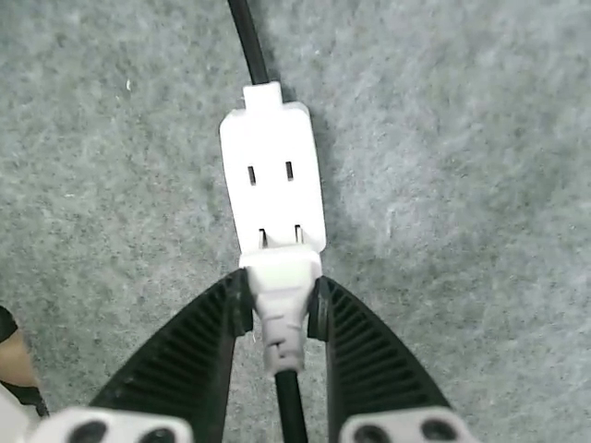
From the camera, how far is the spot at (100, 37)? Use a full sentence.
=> The distance from the camera to the spot at (100, 37) is 5.2 in.
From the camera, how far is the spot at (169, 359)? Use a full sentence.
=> The distance from the camera to the spot at (169, 359) is 3.5 in.
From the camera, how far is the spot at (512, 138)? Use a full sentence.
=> The distance from the camera to the spot at (512, 138) is 5.7 in.
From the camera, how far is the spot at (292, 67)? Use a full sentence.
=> The distance from the camera to the spot at (292, 67) is 5.3 in.
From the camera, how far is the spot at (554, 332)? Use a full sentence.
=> The distance from the camera to the spot at (554, 332) is 7.2 in.
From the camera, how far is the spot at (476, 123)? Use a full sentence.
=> The distance from the camera to the spot at (476, 123) is 5.6 in.
